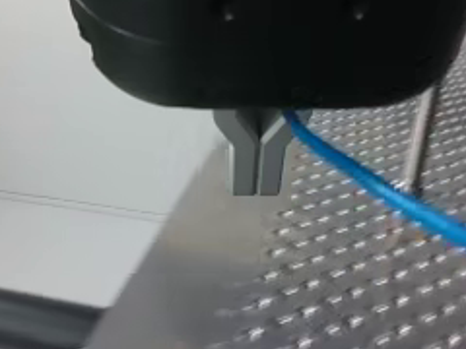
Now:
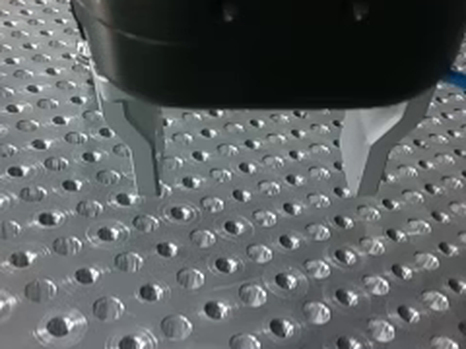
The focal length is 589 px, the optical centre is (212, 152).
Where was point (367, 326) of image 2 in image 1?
out of view
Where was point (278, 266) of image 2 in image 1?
out of view
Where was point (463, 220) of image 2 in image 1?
out of view
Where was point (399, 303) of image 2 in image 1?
out of view
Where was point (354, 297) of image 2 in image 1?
out of view
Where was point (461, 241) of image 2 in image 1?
out of view
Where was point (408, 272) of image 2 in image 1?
out of view
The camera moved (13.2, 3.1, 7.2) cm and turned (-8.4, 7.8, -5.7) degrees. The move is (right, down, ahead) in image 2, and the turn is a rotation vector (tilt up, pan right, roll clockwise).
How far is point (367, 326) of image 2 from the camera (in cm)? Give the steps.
Same point in image 1: out of view, so can't triangulate
Estimated depth ~ 18.4 cm
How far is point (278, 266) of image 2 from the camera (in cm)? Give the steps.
Same point in image 1: out of view, so can't triangulate
Estimated depth ~ 19.7 cm
